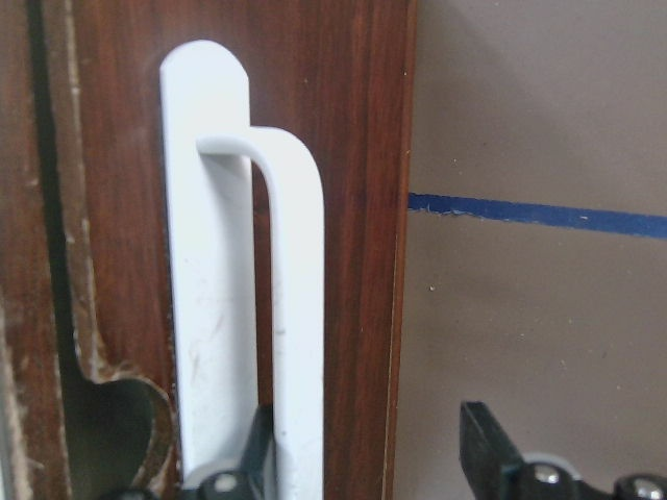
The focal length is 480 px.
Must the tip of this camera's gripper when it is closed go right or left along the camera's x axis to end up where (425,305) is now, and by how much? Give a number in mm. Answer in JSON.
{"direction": "right", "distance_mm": 40}

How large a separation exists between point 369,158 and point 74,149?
0.467ft

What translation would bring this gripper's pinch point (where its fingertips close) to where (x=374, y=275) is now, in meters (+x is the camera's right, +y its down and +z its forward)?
(0.008, -0.045, 0.091)

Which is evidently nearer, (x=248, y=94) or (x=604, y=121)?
(x=248, y=94)

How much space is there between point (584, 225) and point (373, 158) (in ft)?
0.340

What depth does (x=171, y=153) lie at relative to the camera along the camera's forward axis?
13.1 centimetres

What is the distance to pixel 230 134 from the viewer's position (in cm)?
12.9

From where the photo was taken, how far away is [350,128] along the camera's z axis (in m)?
0.213

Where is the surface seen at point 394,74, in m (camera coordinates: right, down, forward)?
(0.030, -0.088, 0.241)

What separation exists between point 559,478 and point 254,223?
0.350ft

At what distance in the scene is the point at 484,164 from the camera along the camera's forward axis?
9.77 inches

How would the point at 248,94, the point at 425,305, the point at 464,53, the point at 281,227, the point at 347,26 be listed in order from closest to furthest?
the point at 281,227
the point at 248,94
the point at 347,26
the point at 464,53
the point at 425,305

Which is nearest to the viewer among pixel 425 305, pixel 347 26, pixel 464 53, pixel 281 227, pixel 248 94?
pixel 281 227

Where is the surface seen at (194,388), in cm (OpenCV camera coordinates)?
(-4.2, 4.0, 14.3)

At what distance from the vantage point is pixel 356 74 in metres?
0.212

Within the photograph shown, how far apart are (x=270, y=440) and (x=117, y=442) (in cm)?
4.3

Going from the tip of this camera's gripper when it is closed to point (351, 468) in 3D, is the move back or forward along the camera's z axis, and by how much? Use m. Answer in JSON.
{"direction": "forward", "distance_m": 0.097}

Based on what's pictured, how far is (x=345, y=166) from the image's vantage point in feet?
0.699

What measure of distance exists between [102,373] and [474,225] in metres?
0.192

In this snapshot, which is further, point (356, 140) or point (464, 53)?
point (464, 53)

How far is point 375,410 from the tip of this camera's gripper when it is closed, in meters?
0.117

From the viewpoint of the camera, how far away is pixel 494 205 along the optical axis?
0.814ft

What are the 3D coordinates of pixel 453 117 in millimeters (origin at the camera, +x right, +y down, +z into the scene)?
(62, -71, 254)

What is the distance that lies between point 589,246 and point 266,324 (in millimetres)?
158

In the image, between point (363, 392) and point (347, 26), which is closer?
point (347, 26)

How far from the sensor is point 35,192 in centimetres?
10.9

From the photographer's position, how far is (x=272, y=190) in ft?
0.407
